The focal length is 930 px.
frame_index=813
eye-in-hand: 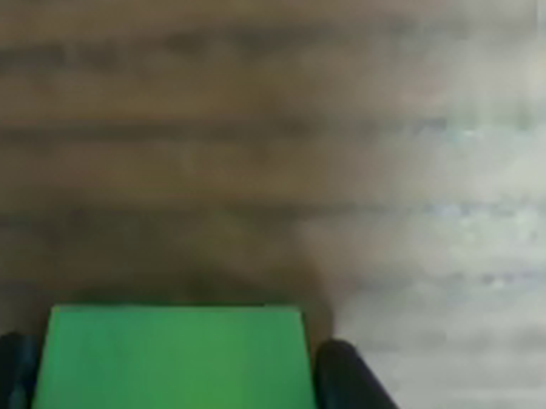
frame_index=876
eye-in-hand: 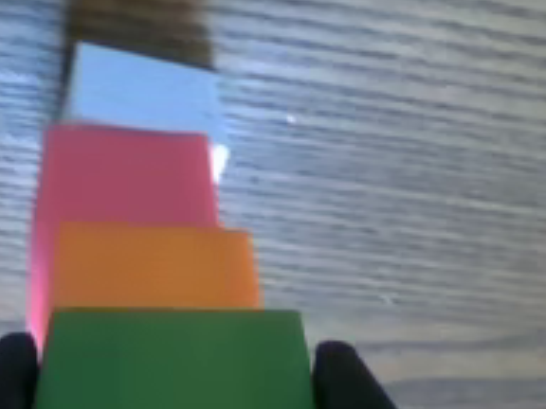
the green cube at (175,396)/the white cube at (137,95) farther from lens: the white cube
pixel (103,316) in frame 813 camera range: 9.3cm
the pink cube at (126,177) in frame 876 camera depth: 13.6cm
